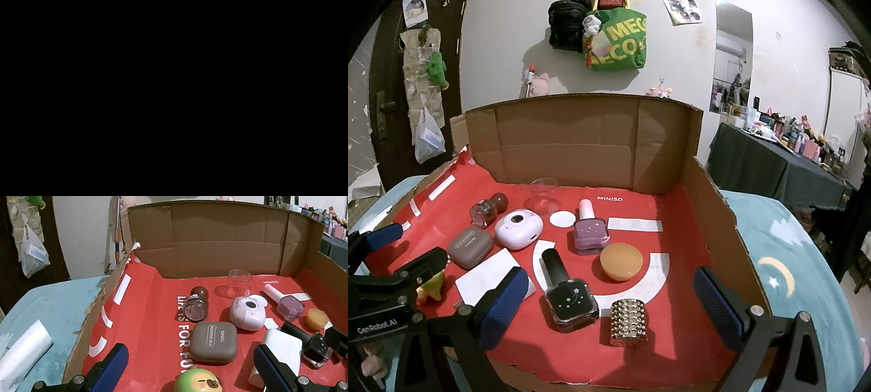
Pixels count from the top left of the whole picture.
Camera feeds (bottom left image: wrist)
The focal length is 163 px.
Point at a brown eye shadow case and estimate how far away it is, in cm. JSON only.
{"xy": [214, 343], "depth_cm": 15.4}
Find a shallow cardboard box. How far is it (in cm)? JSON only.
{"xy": [218, 238], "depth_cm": 25.6}
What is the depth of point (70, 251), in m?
1.09
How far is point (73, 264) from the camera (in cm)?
116.0
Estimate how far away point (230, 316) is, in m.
0.19
